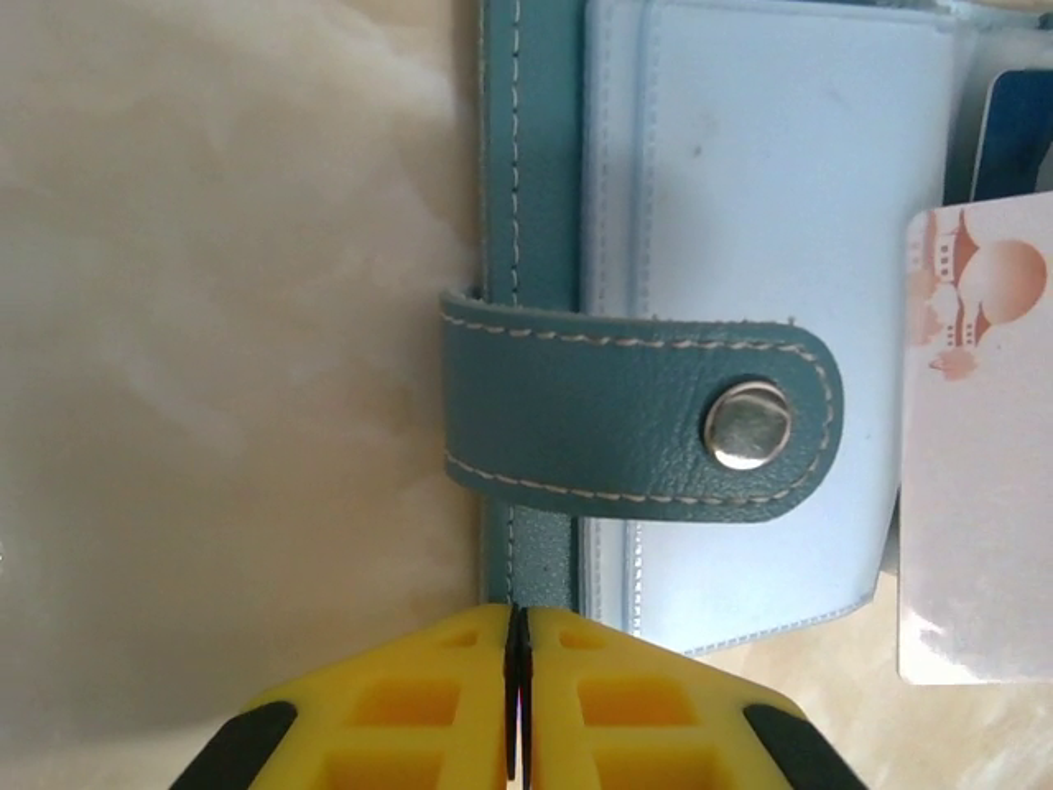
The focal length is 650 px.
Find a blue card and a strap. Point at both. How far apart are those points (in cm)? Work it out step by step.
Blue card: at (1017, 124), depth ≈ 10.0 cm
Strap: at (576, 412), depth ≈ 6.8 cm
Offset in the image plane ≈ 8.5 cm
Depth offset = 10.0 - 6.8 = 3.2 cm
Distance = sqrt(offset in the image plane^2 + depth offset^2) = sqrt(8.5^2 + 3.2^2) = 9.1 cm
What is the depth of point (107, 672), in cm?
8.0
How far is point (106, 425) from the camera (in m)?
0.072
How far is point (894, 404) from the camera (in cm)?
10.7
